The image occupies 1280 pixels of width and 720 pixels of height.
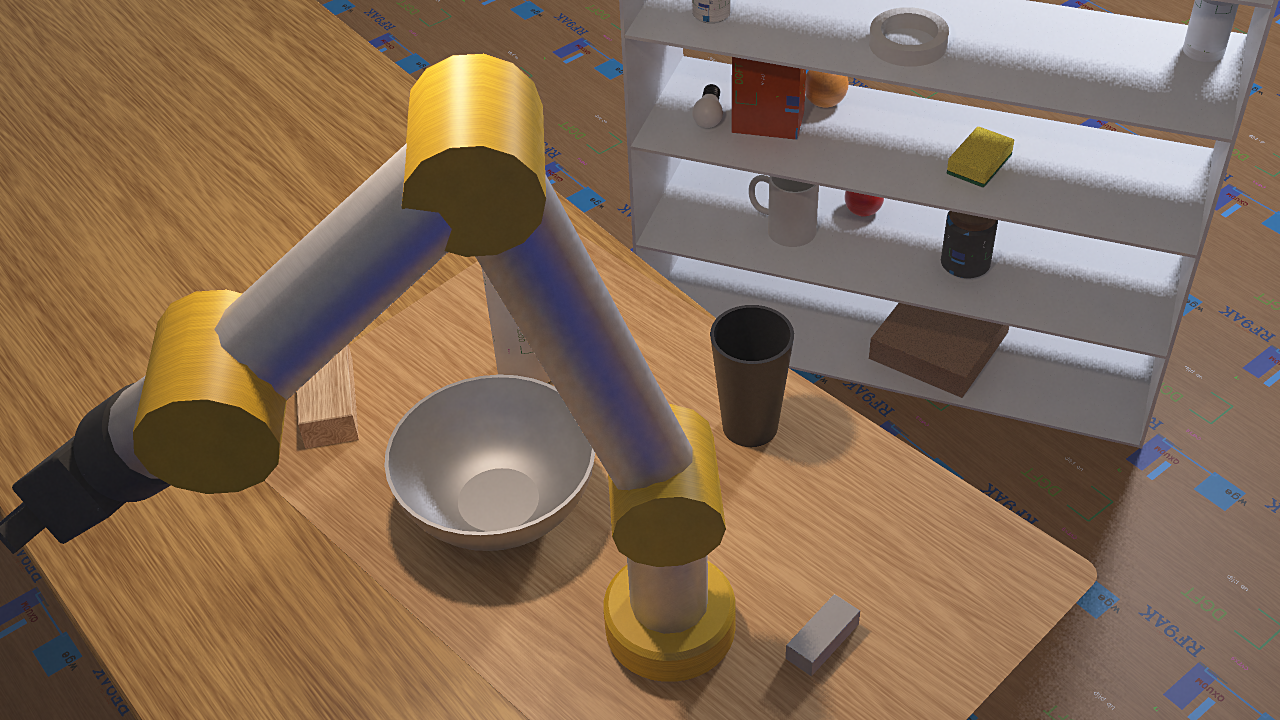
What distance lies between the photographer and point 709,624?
107.6cm

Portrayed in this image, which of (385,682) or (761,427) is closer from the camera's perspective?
(385,682)

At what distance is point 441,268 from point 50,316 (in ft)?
1.174

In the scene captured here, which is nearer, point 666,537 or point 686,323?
point 666,537

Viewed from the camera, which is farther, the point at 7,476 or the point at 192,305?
the point at 7,476

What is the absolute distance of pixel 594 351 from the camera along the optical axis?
2.848ft

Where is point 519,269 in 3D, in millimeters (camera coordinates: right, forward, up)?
(-65, 815, 49)

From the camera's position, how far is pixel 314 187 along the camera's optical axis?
149.6 centimetres

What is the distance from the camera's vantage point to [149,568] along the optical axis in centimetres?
117.4

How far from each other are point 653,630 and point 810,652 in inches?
4.45

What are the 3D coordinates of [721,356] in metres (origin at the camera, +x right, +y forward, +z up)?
(0.063, 1.163, 0.003)

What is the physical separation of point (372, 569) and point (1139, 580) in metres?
1.316

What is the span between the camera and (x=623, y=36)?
2076 mm

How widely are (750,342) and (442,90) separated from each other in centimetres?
49.7

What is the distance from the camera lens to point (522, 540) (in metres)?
1.125

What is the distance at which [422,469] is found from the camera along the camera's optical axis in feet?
3.947

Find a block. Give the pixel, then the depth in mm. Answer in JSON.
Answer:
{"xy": [822, 634], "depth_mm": 1086}

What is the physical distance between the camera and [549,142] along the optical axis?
112.54 inches
